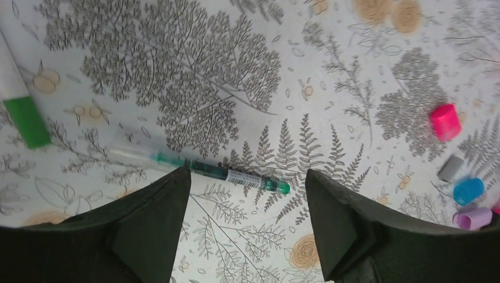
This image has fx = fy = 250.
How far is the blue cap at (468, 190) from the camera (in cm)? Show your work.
True size ~ 2.5 cm
Endpoints: (464, 182), (473, 200)
Size in the image = sqrt((473 - 464)**2 + (200 - 182)**2) = 20 px
Distance from the camera = focal length * true size / size in the image = 250 * 2.5 / 20 = 31.2 cm
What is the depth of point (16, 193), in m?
0.16
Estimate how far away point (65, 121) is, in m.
0.16
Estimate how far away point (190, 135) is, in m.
0.19
